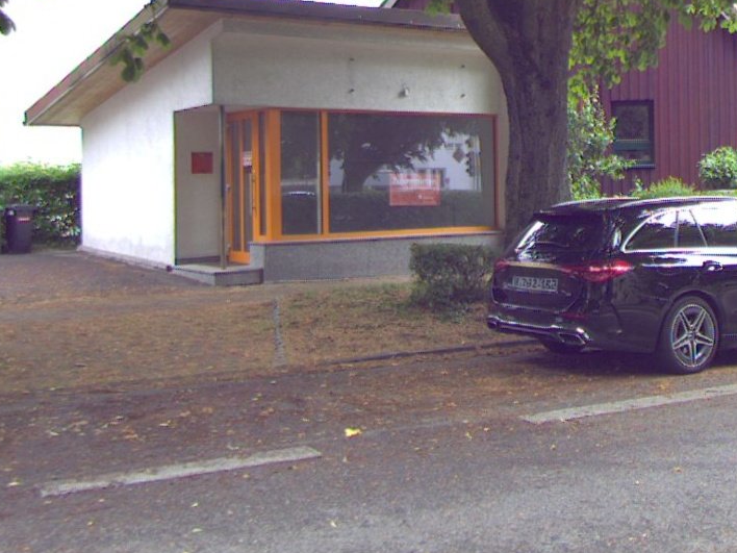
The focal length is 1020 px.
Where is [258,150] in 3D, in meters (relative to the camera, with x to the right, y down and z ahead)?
(-1.69, -1.89, 16.01)

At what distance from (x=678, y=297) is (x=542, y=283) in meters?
1.13

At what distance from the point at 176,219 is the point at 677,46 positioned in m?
11.2

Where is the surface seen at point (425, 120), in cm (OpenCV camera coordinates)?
(108, -287, 1941)

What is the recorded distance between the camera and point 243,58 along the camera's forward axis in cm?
1502

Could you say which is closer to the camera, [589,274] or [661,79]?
[589,274]

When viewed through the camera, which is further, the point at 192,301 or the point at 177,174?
the point at 177,174

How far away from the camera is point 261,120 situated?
604 inches

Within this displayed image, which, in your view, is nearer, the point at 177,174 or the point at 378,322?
the point at 378,322

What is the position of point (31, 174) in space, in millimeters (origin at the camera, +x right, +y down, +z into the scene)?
(-6676, -1986, 21030)

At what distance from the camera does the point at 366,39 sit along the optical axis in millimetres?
15751

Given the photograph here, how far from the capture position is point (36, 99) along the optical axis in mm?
19561

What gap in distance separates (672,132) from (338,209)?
7279 mm

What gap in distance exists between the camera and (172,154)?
16223 millimetres

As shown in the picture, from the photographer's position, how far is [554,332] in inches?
330

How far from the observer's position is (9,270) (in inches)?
633

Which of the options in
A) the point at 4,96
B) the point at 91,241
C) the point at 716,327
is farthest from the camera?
the point at 4,96

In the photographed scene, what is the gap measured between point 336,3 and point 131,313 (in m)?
5.95

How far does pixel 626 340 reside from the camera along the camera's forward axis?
26.9 feet

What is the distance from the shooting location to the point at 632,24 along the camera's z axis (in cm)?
1226

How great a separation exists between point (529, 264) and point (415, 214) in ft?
35.4

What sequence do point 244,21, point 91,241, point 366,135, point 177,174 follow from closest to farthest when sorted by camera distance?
point 244,21 → point 177,174 → point 91,241 → point 366,135

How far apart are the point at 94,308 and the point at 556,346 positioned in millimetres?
5210
